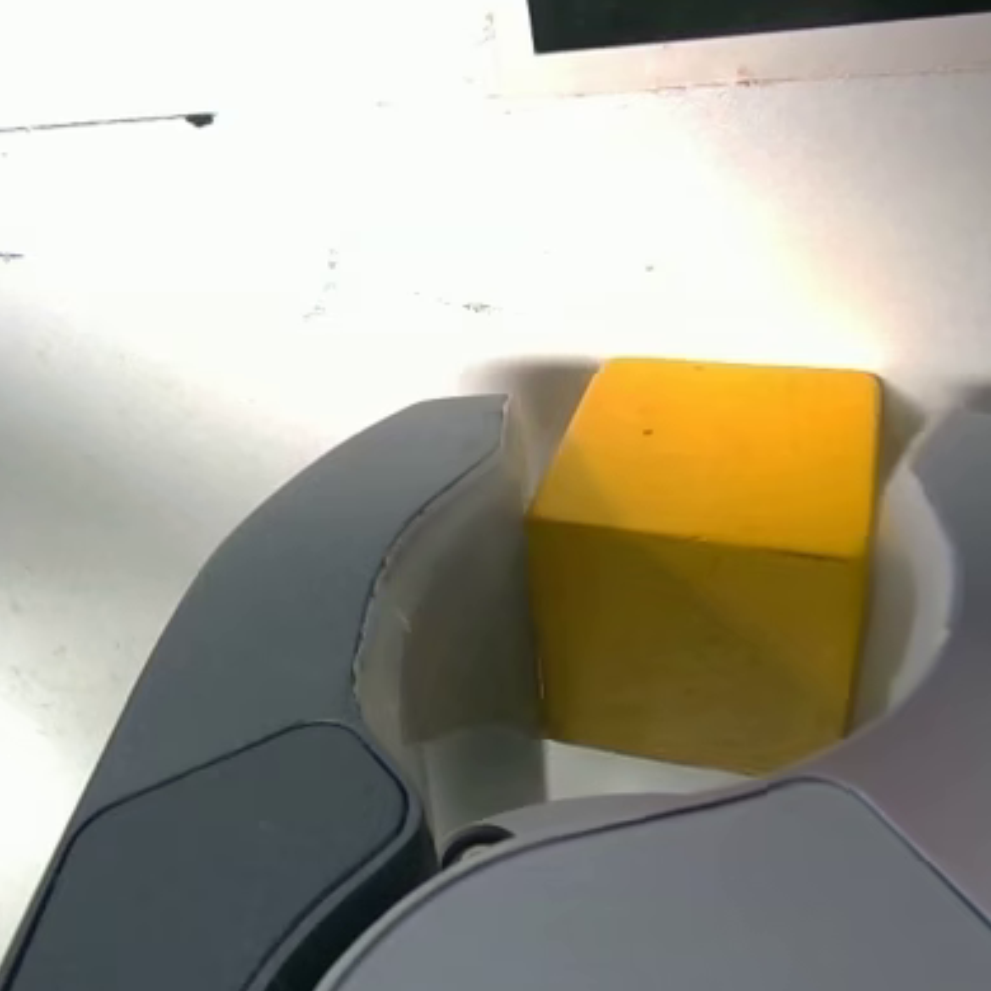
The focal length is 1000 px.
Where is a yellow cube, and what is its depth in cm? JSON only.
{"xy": [702, 519], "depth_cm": 11.2}
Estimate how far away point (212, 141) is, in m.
0.146
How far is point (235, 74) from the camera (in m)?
0.138
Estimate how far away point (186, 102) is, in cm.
14.3
